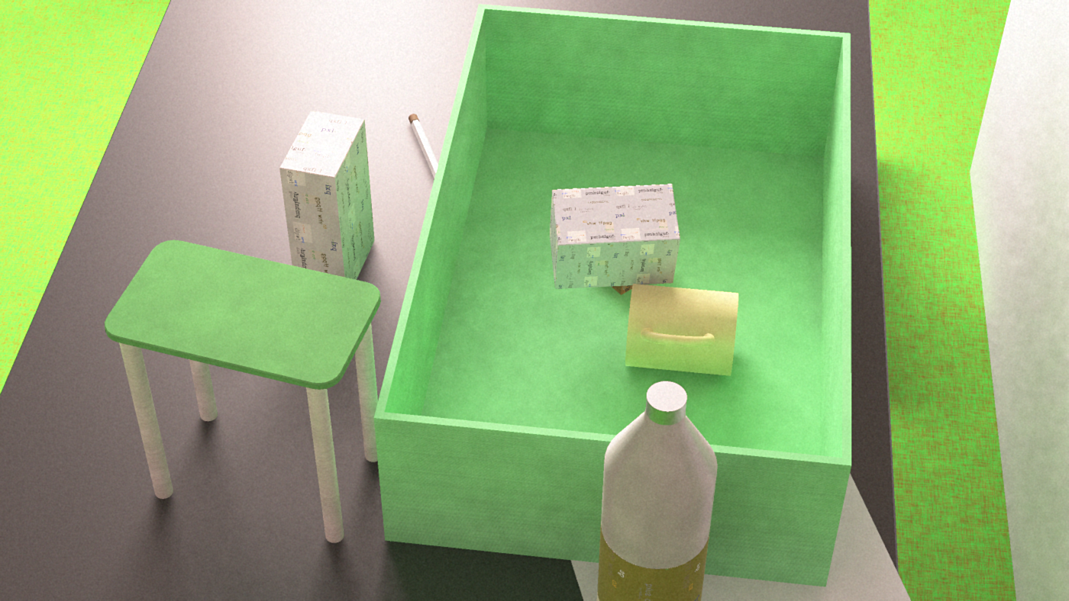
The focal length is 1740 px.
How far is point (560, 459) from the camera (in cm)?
147.8
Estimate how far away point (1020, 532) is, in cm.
267.5
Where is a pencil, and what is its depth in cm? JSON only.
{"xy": [424, 143], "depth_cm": 197.3}
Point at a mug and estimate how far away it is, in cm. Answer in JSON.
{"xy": [682, 329], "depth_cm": 168.0}
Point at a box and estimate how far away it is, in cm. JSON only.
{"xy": [614, 236], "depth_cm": 166.8}
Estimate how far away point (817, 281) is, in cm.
182.8
